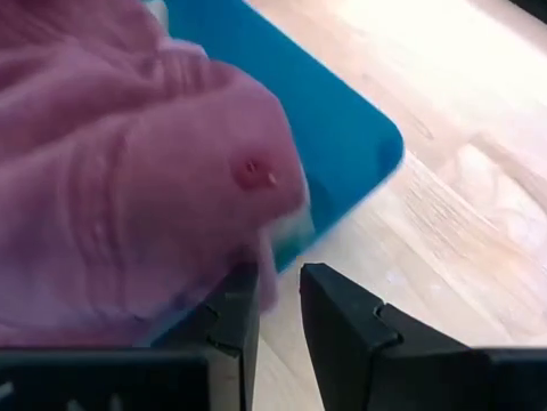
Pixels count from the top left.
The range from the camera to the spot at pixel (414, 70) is 26.4 cm.
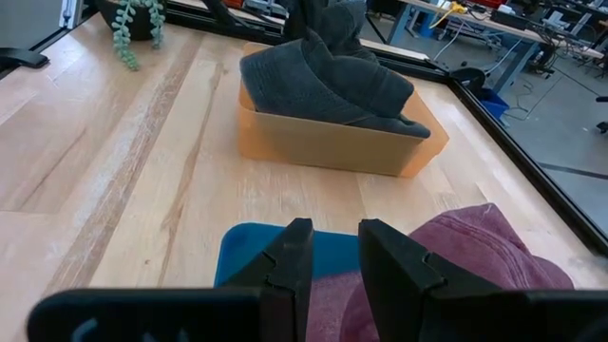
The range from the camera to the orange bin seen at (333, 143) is 35.3 cm.
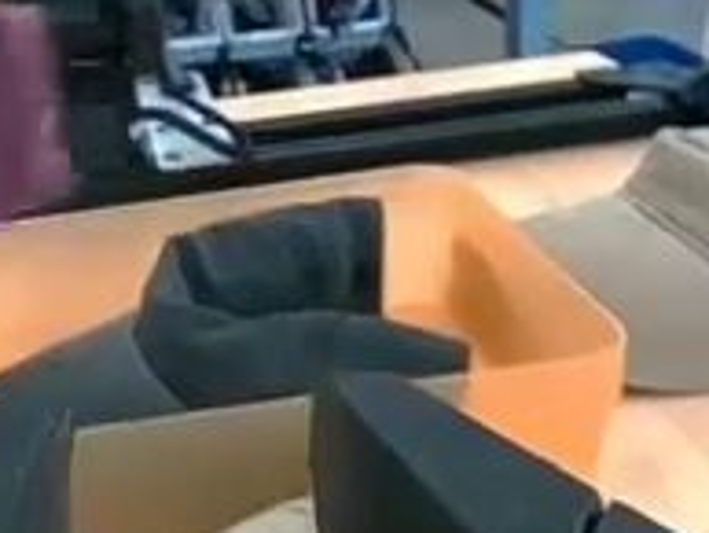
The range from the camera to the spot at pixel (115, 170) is 71.3 cm.
